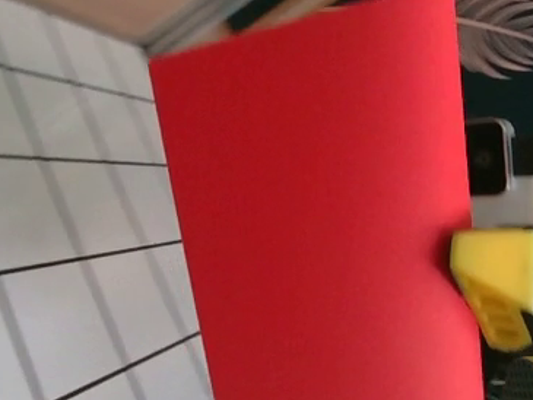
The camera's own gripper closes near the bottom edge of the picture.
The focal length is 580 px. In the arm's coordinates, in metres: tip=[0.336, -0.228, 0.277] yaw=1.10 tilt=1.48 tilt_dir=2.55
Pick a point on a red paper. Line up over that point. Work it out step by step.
Red paper: pixel (314, 139)
Spot straight below the gripper: below the picture
Offset right in the picture ~ 0.059 m
Offset up in the picture ~ 0.148 m
Picture right, in the arm's axes = (cos(yaw), sin(yaw)) = (cos(1.10), sin(1.10)) = (0.454, 0.891)
Picture up, in the arm's axes = (-sin(yaw), cos(yaw)) = (-0.891, 0.454)
Move = offset right * picture right + offset up * picture up = 0.059 * (0.454, 0.891) + 0.148 * (-0.891, 0.454) = (-0.105, 0.120) m
New position = tip + move = (0.336, -0.228) + (-0.105, 0.120) = (0.231, -0.108) m
Distance to move = sqrt((-0.105)**2 + 0.120**2) = 0.159 m
Already lined up (within 0.02 m)? 0.159 >= 0.02, so no
